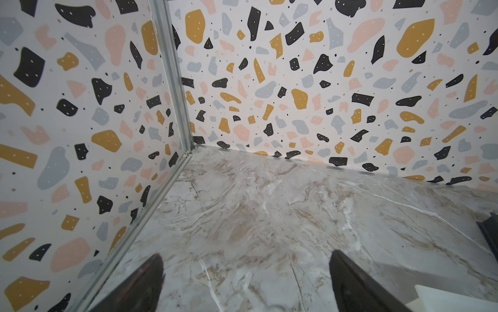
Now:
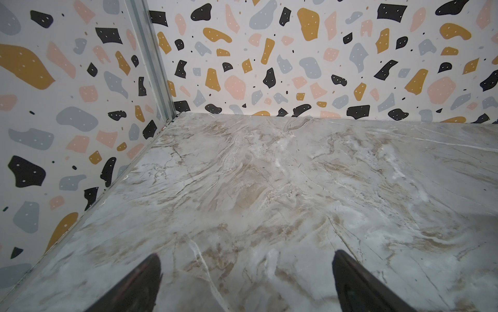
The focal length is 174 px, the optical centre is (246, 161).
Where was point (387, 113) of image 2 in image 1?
[362, 165]
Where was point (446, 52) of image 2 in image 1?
[405, 129]
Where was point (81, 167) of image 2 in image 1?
[130, 195]
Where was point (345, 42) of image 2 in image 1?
[327, 113]
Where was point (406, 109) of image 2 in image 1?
[377, 164]
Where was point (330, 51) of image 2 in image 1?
[315, 118]
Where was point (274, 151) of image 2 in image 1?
[263, 194]
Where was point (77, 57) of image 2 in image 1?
[134, 124]
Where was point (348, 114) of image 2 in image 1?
[330, 161]
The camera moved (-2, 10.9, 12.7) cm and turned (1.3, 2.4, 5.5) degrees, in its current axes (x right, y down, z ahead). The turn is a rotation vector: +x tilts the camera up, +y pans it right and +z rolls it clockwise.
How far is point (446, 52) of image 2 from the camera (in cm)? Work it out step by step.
Match in image 1: (405, 129)
Lens distortion: small, but non-square pixels can throw off triangulation
Depth by eye ≈ 37.6 cm
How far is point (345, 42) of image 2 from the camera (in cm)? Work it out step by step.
Match in image 1: (327, 113)
Lens distortion: small, but non-square pixels can throw off triangulation
Depth by eye ≈ 38.5 cm
